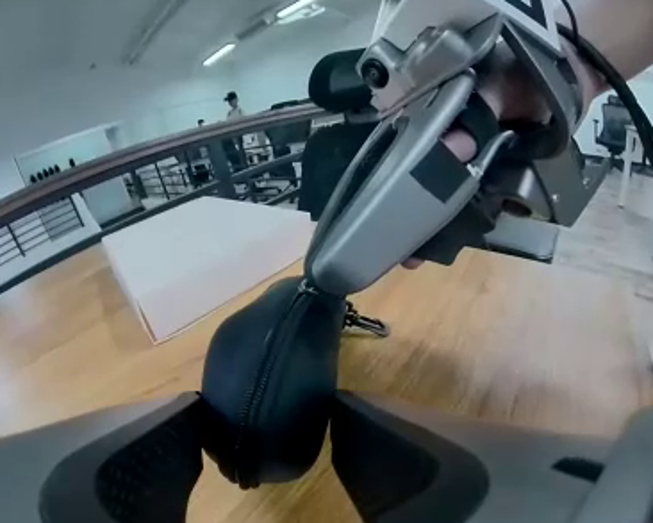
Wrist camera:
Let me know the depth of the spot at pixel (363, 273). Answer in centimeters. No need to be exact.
11 cm
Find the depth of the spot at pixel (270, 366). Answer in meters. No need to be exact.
0.08 m
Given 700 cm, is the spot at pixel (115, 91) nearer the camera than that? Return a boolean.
true
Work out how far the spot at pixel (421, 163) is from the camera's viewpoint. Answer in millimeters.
96 mm
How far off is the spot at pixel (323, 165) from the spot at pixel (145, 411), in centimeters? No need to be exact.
72 cm
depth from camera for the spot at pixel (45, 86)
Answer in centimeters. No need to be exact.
234 cm
